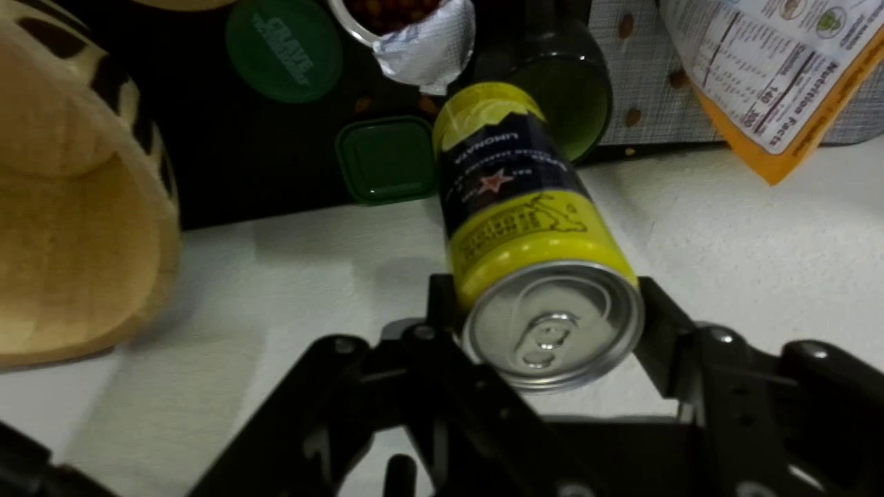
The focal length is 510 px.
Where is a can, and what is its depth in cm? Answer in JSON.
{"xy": [544, 277], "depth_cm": 13.8}
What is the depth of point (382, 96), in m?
0.426
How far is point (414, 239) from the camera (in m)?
0.467
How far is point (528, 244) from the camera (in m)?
0.139
